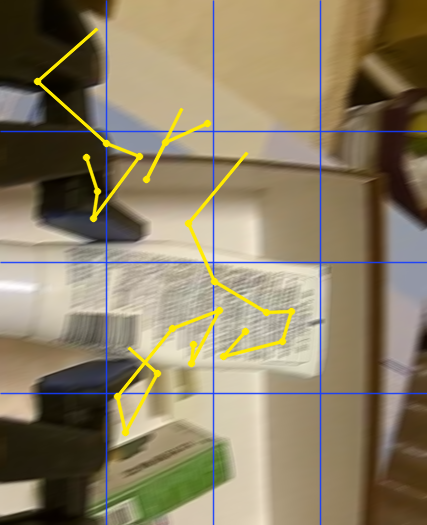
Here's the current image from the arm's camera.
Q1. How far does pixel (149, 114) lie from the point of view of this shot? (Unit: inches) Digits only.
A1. 13.1

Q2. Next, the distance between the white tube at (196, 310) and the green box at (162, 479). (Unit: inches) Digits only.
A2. 6.3

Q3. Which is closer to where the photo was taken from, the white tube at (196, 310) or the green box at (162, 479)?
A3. white tube

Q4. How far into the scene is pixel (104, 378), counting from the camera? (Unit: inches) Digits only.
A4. 4.7

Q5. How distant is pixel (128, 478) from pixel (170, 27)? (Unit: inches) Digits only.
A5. 23.2

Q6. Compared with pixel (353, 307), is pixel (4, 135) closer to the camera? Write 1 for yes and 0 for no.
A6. 1

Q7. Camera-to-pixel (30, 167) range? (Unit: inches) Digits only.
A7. 3.0

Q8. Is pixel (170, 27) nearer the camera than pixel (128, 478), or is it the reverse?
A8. pixel (128, 478)

